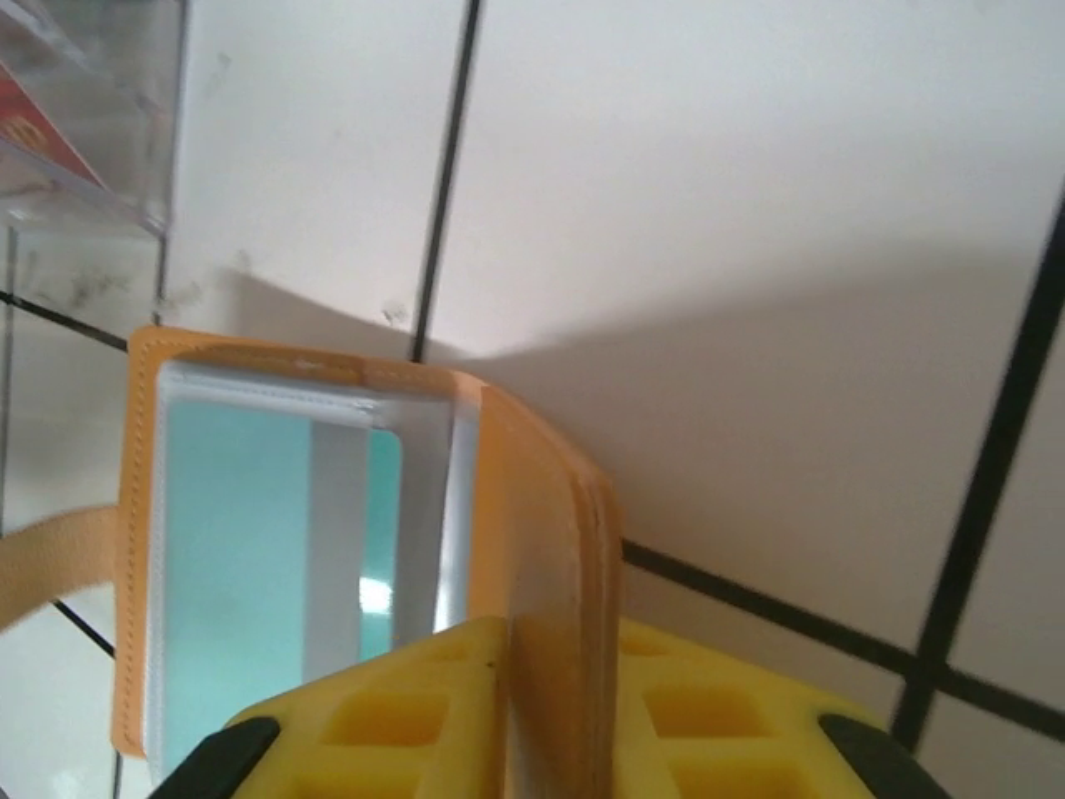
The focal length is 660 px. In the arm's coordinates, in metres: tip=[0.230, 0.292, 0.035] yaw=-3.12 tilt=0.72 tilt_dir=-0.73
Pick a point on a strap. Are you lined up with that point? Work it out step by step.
Strap: at (84, 545)
Going straight down, the gripper lands at: (620, 604)
Offset right in the image ≈ -0.157 m
Offset up in the image ≈ -0.003 m
Image right, in the arm's axes = (cos(yaw), sin(yaw)) = (cos(-3.12), sin(-3.12)) = (-1.000, -0.022)
Image up, in the arm's axes = (-sin(yaw), cos(yaw)) = (0.022, -1.000)
Move = offset right × image right + offset up × image up = -0.157 × (-1.000, -0.022) + (-0.003) × (0.022, -1.000) = (0.157, 0.006) m
Goal = tip + move = (0.230, 0.292) + (0.157, 0.006) = (0.387, 0.298) m
Distance to move = √(0.157² + 0.006²) = 0.157 m
Lined up (within 0.02 m)? 0.157 ≥ 0.02, so no
